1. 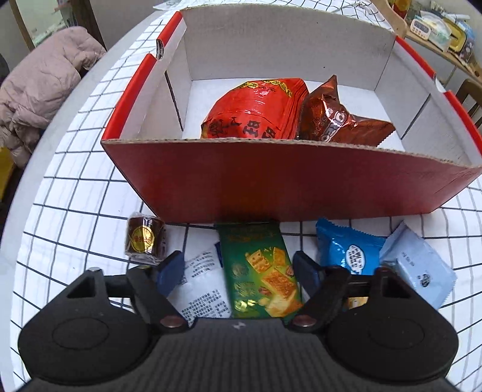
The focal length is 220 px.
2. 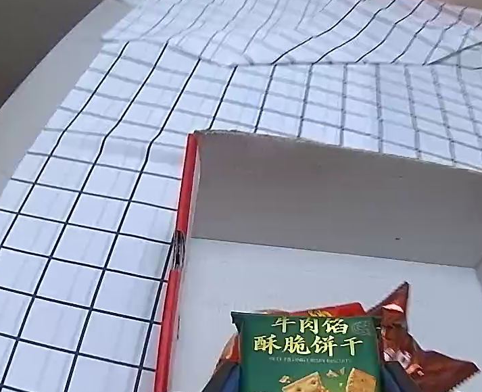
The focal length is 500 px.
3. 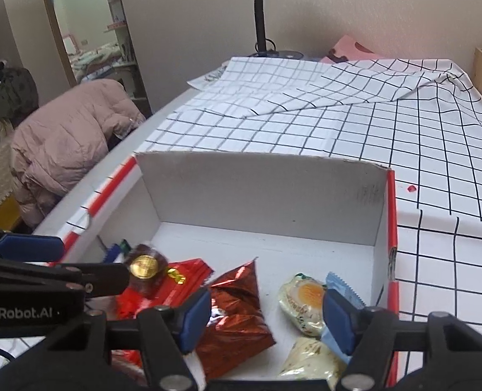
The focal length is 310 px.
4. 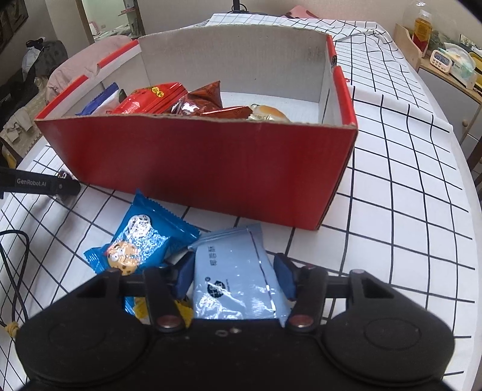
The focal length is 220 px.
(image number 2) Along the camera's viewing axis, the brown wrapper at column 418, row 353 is 30.7 cm out.
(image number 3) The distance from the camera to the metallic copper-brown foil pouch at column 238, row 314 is 23.1 cm.
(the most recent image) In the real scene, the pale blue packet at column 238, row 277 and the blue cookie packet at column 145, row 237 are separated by 7.9 cm, point to point.
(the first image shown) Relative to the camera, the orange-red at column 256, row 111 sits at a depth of 14.5 cm.
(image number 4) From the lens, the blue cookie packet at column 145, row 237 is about 15.6 cm away.
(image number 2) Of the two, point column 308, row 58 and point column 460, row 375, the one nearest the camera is point column 460, row 375.
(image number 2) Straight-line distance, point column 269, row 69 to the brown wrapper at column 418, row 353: 43.4 cm.
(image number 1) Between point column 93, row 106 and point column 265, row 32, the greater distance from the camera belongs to point column 93, row 106.
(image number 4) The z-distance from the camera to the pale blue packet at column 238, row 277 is 12.0 cm.
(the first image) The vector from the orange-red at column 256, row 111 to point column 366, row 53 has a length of 21.9 cm.
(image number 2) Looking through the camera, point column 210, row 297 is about 38.1 cm away.
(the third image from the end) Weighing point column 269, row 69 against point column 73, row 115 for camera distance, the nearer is point column 73, row 115.
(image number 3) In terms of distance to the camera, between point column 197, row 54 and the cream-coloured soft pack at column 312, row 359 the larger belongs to point column 197, row 54.
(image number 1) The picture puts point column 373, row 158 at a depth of 9.1 cm.
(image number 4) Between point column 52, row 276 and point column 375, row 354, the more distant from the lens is point column 52, row 276.
